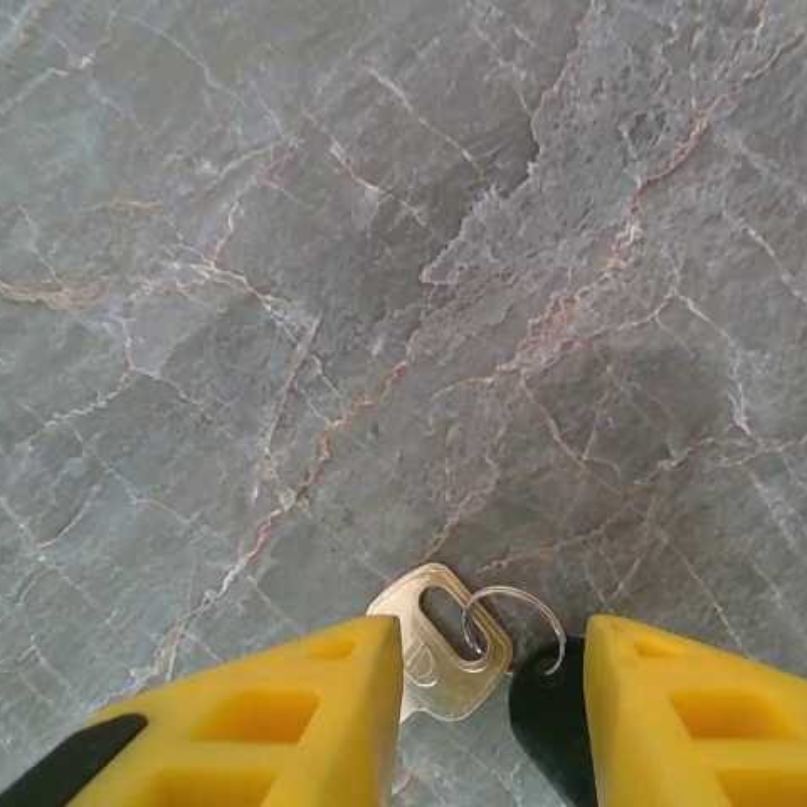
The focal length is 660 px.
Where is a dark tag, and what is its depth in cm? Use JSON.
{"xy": [545, 725], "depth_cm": 10.8}
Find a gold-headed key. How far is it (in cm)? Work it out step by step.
Position in the image: (426, 649)
Endpoints: (380, 594), (478, 703)
Size in the image = √((478 − 380)² + (703 − 594)²) = 147 px
Real size ≈ 2.5 cm
Depth = focal length × real size / size in the image = 660 × 2.5 / 147 = 11.2 cm
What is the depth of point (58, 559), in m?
0.129
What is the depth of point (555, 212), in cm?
11.2
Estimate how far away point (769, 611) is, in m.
0.104
